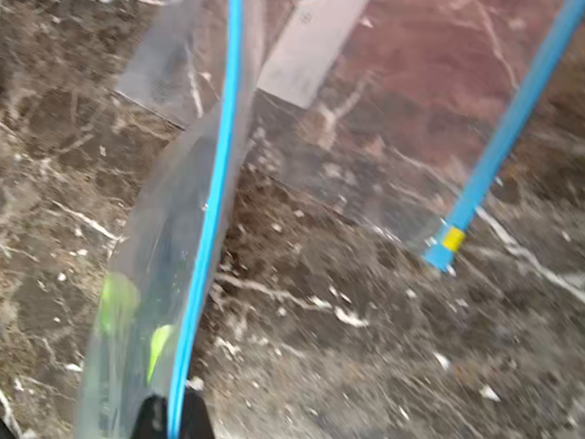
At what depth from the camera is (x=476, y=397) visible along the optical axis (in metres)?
0.33

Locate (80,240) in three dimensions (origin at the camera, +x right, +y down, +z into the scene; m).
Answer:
(-0.202, 0.022, 0.397)

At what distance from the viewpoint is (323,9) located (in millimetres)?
393

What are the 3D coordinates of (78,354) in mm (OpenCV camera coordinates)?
(-190, 114, 377)

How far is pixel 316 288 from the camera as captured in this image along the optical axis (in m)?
0.36

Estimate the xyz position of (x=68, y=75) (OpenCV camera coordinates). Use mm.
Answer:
(-243, -146, 434)

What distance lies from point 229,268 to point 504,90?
23.1 centimetres

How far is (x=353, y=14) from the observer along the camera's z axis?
0.39 meters

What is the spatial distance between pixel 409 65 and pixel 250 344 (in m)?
0.24

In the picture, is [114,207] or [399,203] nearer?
[399,203]

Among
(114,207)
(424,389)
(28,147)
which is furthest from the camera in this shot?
(28,147)

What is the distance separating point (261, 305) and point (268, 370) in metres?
0.04

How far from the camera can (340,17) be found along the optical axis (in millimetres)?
389

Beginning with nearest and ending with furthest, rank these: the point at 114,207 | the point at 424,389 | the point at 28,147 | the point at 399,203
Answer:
the point at 424,389 → the point at 399,203 → the point at 114,207 → the point at 28,147

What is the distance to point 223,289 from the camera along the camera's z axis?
1.201 feet

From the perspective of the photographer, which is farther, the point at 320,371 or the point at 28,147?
the point at 28,147

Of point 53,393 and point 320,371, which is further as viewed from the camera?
point 53,393

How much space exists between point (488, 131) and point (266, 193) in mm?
160

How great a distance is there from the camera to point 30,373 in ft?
1.25

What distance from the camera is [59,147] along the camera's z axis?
42.0 centimetres

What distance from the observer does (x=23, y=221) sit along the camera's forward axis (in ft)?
1.35

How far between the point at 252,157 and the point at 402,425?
202 millimetres

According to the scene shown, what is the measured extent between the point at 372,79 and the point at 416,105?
0.125 ft
